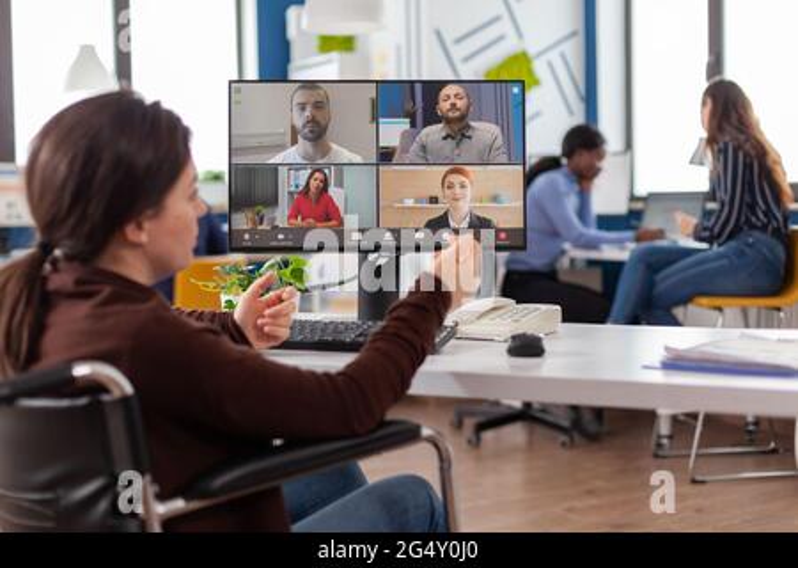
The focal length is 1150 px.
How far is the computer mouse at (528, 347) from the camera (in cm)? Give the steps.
Edge pixels: (506, 349), (545, 349)
Real size ~ 6.0 cm
Size in pixels = 545 - 506 = 39 px
Distance from the camera = focal length * real size / size in pixels = 1150 * 6.0 / 39 = 176.9 cm
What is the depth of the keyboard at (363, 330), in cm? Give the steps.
Edge pixels: (290, 334), (453, 338)
Real size ~ 26.5 cm
Size in pixels = sqrt((453 - 290)**2 + (338 - 334)**2) = 163 px
Distance from the camera = focal length * real size / size in pixels = 1150 * 26.5 / 163 = 187.0 cm
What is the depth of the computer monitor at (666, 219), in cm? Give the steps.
Edge pixels: (642, 214), (702, 214)
Real size ~ 26.4 cm
Size in pixels = 702 - 642 = 60 px
Distance from the camera = focal length * real size / size in pixels = 1150 * 26.4 / 60 = 506.0 cm
